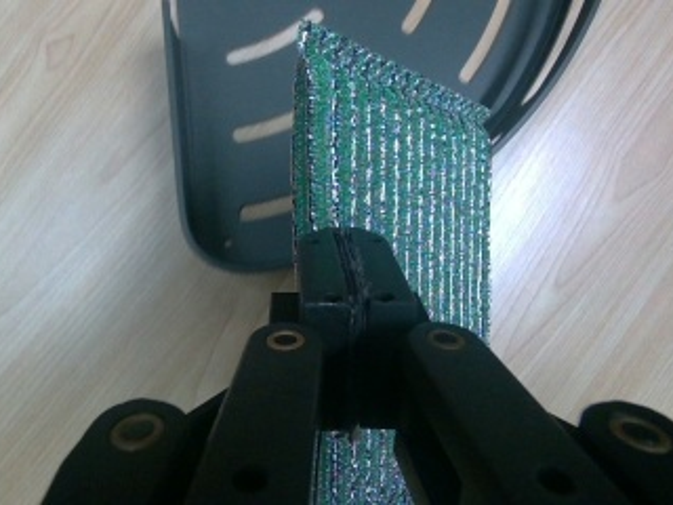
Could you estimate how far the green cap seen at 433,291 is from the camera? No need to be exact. I can't see the green cap here.
Range to the point at 501,190? No need to be exact. 0.25 m
Estimate depth: the point at 400,301. No need to be exact. 0.08 m
Find the tray and give the pixel. 209,158
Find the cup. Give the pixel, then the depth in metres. I can't tell, because I don't see any cup.
